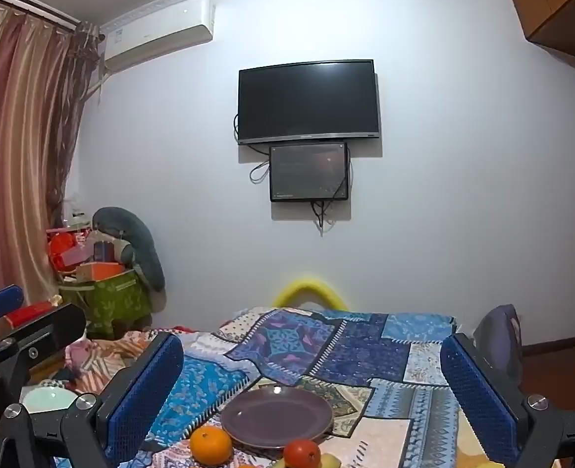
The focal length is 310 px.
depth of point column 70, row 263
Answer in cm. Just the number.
141.5

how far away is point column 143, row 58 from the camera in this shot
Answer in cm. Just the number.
171.3

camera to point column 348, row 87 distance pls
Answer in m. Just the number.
1.425

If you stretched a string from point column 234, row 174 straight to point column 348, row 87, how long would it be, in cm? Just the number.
76.9

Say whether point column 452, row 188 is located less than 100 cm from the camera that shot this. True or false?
false

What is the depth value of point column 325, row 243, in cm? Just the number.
158.8

